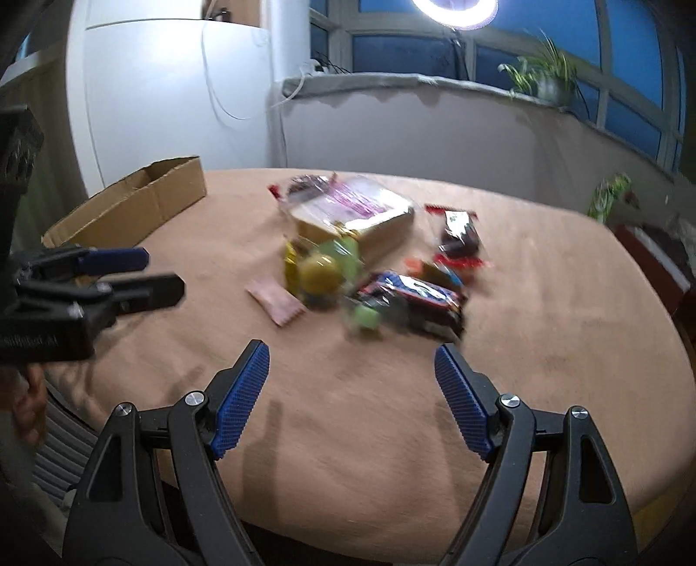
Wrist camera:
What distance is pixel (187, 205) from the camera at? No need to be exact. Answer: 33 cm, roughly.
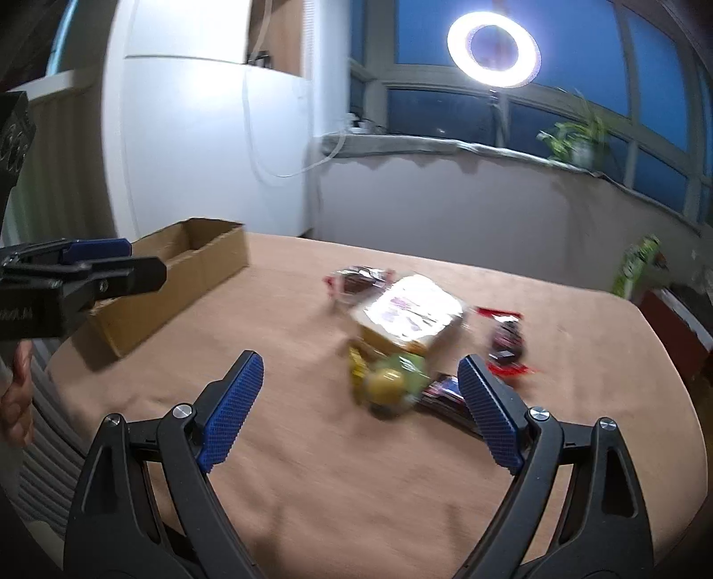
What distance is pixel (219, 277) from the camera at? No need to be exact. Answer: 34 cm, roughly.
